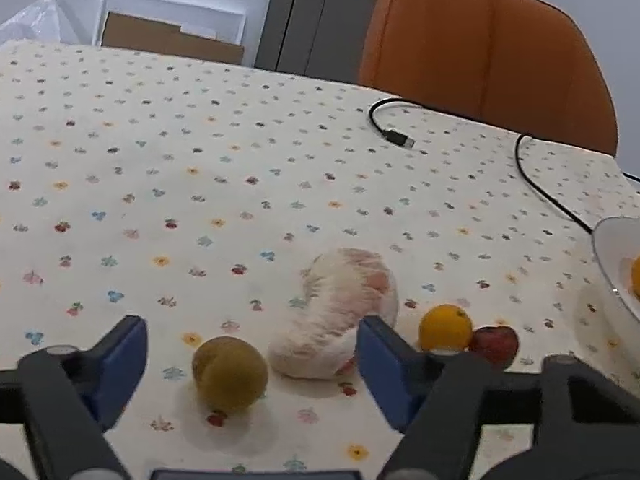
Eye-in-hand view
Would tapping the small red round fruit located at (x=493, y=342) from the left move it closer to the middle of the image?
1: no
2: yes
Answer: 1
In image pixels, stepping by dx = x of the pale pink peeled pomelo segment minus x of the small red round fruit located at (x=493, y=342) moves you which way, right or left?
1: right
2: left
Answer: 2
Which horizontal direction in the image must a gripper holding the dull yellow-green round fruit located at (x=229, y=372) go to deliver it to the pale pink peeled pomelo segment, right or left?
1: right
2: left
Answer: 1
